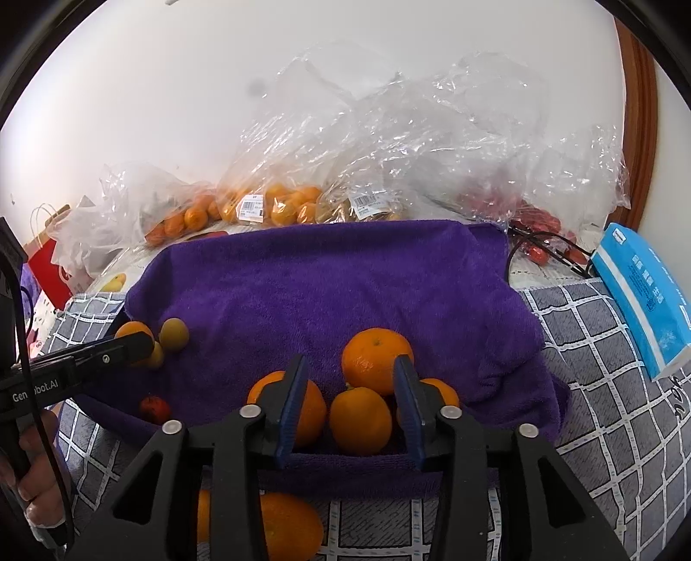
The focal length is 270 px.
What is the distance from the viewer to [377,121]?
26.3 cm

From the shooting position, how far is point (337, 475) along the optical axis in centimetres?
9.5

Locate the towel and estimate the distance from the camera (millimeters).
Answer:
(328, 281), 232 millimeters

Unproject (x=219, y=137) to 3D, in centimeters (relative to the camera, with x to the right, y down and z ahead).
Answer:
(-22.1, -26.6, 35.3)

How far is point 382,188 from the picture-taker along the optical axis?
0.27 meters

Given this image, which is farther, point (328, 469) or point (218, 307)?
point (218, 307)

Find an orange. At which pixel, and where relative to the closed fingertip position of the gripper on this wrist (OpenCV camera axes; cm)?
(361, 421), offset (0.4, 2.2, -1.5)

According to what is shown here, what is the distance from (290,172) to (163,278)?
0.20 metres

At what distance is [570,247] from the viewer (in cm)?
23.2

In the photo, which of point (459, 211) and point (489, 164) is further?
point (459, 211)

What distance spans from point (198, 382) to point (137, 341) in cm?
5.4

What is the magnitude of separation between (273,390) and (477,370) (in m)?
0.13

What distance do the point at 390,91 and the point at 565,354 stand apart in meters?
0.36

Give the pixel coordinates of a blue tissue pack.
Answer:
(644, 294)

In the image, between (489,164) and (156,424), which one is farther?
(489,164)

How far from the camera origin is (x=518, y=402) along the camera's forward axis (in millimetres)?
115

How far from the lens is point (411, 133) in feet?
0.76

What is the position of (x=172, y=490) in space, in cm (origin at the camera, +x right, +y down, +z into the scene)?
(-4.3, 4.7, 4.0)

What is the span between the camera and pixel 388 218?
27.8 centimetres

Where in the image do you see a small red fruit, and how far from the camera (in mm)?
(153, 408), 125 mm

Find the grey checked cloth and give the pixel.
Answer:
(605, 410)

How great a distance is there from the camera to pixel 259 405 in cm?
8.0
